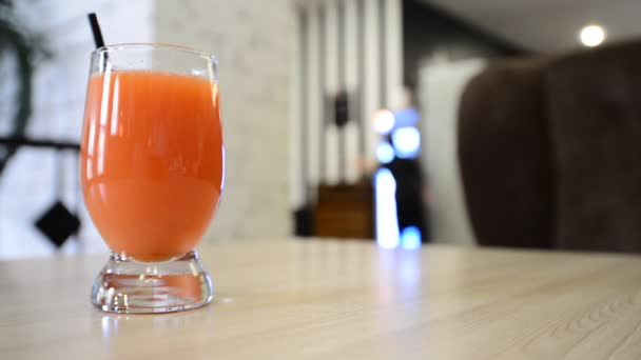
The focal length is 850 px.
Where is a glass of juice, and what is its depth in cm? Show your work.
Pixel: (152, 173)
Edges: (152, 44), (152, 312)
Size in pixels = 312 - 44 = 268 px
True size ≈ 14.4 cm
Depth = focal length · true size / size in pixels = 850 · 14.4 / 268 = 45.7 cm
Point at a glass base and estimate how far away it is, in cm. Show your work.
Pixel: (152, 285)
Edges: (92, 287), (211, 282)
Size in pixels = √((211 - 92)² + (287 - 282)²) = 119 px
True size ≈ 6.4 cm
Depth = focal length · true size / size in pixels = 850 · 6.4 / 119 = 45.7 cm
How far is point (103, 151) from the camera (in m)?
0.46
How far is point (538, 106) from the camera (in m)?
0.66
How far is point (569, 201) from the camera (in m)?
0.64
